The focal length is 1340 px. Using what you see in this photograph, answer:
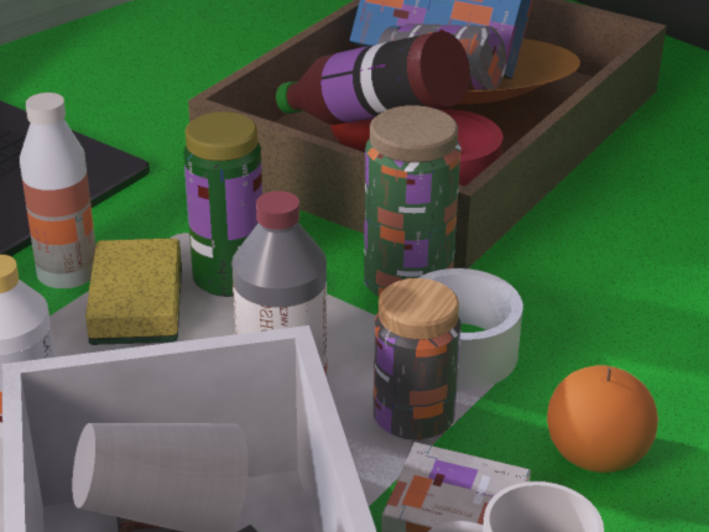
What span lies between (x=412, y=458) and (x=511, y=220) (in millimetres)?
347

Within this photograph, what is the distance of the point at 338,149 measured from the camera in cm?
117.1

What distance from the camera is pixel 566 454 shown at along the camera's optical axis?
93.2cm

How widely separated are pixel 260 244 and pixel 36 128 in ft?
0.788

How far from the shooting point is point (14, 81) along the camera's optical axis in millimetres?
1439

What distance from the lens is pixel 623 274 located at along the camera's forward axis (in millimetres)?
1150

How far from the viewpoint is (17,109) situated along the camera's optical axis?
53.57 inches

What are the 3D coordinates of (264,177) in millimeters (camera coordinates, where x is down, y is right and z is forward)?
(-81, -83, 1235)

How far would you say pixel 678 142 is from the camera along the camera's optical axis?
1.336 metres

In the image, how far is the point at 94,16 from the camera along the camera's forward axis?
157.8cm

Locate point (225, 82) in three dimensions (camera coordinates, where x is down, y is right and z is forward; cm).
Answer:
(-17.5, -12.2, 127.5)

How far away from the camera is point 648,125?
53.73 inches

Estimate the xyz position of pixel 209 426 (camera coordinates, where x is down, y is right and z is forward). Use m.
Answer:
(0.093, -0.084, 0.778)

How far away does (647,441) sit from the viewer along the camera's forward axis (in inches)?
36.24

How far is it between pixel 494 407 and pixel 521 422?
2.5 centimetres
